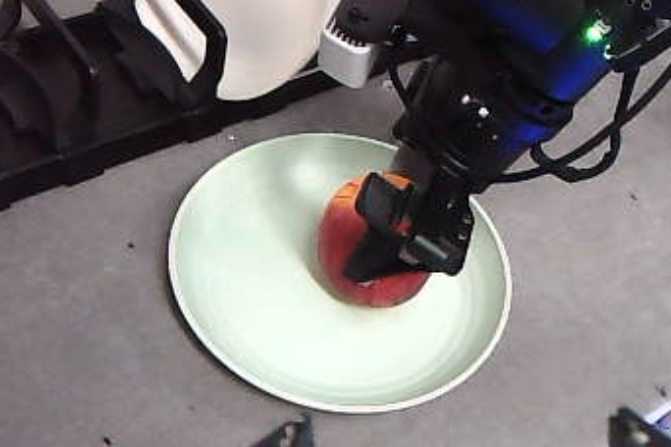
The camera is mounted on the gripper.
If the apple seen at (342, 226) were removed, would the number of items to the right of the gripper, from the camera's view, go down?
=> no
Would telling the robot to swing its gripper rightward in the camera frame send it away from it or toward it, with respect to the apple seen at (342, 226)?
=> away from it
